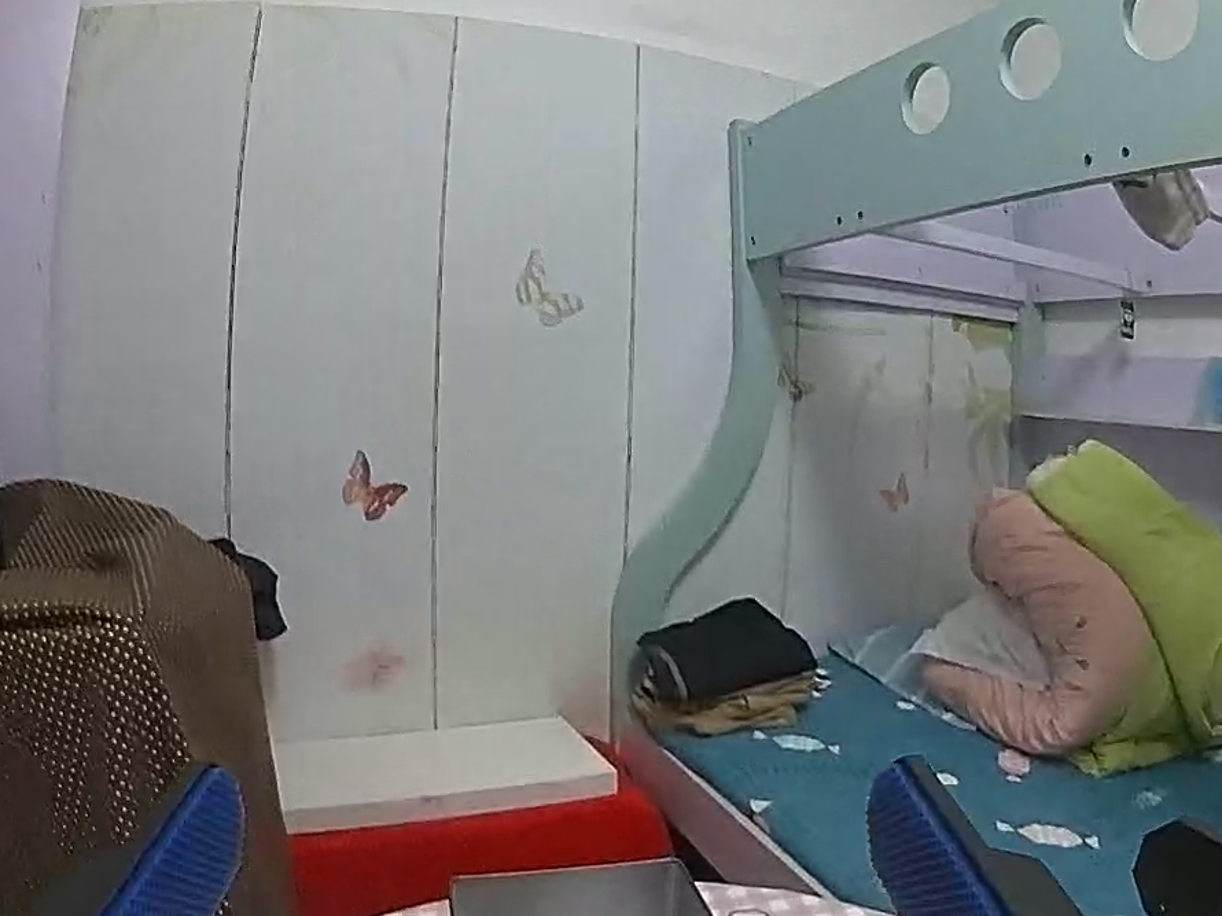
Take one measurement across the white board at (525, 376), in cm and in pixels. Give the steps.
Actual span ~ 38.8 cm
Edges: (439, 374), (626, 380)
Span in pixels = sqrt((626 - 439)**2 + (380 - 374)**2) = 187 px
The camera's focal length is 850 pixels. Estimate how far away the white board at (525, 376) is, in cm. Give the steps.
Distance = focal length * actual span / span in pixels = 850 * 38.8 / 187 = 176.4 cm
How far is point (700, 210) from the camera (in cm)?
174.7
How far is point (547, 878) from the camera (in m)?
0.49
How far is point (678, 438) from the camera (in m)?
1.81
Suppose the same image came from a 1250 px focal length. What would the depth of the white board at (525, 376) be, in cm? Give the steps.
Distance = focal length * actual span / span in pixels = 1250 * 38.8 / 187 = 259.4 cm
